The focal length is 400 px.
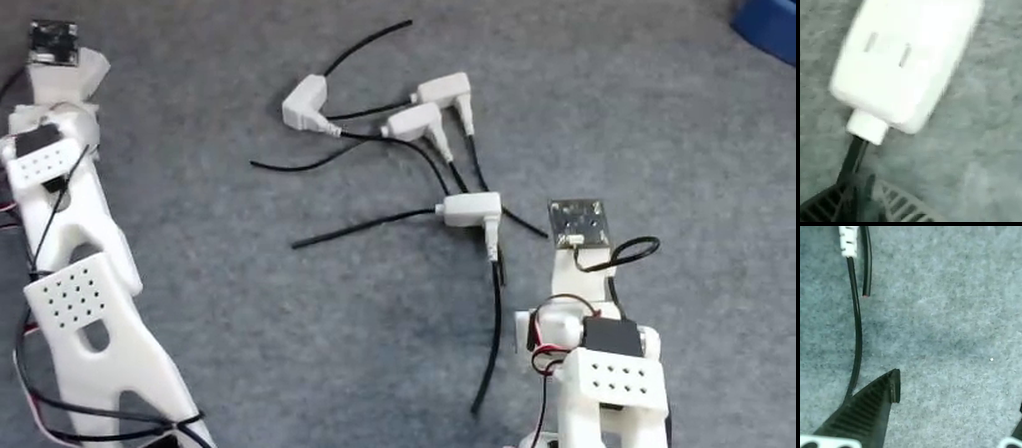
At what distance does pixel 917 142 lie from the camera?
92 mm

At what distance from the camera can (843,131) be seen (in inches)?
3.77

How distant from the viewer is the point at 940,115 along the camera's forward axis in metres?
0.092

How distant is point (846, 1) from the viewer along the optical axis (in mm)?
103

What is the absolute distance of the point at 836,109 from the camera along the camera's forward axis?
0.098 meters

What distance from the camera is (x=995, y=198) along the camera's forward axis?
0.086 meters

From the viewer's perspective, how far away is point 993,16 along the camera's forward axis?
0.095 m

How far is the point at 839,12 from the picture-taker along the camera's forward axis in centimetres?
10.3

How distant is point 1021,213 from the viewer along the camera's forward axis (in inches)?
3.33
